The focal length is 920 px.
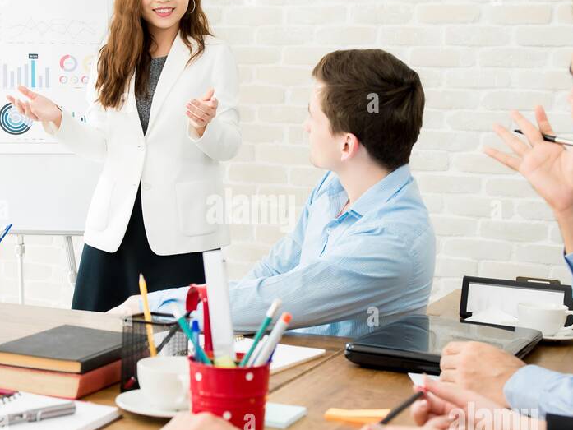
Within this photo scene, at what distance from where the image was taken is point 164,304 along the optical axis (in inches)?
65.1

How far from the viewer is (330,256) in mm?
1916

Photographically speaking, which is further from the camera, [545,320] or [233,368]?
[545,320]

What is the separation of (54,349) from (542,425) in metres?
0.72

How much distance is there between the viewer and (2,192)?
3.72m

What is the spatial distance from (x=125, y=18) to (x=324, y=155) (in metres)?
1.31

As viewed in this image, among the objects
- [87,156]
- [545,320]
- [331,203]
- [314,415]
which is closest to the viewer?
[314,415]

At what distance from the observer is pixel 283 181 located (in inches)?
161

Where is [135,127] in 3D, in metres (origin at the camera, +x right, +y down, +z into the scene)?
(-0.53, -0.30, 3.22)

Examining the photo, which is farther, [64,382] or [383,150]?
[383,150]

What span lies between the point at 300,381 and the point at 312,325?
15.7 inches

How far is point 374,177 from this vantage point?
85.5 inches

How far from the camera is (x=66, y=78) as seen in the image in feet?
12.4

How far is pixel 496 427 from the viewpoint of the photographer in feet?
3.68

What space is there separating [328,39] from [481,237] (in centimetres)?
106

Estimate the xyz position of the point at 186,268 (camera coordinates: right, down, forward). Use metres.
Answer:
(-0.35, 0.19, 3.24)

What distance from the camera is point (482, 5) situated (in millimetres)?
3760

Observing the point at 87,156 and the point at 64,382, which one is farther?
the point at 87,156

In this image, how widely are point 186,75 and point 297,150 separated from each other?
93cm

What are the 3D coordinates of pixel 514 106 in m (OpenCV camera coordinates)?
(0.92, -0.44, 3.77)

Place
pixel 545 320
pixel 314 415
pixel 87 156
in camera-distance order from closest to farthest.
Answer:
1. pixel 314 415
2. pixel 545 320
3. pixel 87 156

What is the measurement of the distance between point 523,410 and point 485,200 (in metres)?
2.54

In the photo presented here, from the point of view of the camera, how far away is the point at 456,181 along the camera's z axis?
3.81m
